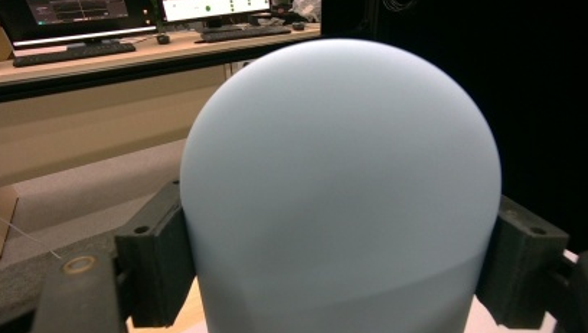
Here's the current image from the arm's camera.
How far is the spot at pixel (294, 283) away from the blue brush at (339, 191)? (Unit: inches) 0.9 inches.
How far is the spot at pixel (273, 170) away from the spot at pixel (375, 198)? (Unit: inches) 0.9 inches.
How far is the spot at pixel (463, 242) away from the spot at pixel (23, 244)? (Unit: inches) 74.6 inches.
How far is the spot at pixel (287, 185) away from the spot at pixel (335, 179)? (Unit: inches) 0.4 inches.
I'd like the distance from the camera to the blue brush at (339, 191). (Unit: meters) 0.065 meters.
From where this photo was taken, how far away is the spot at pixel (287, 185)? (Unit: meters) 0.066 meters.
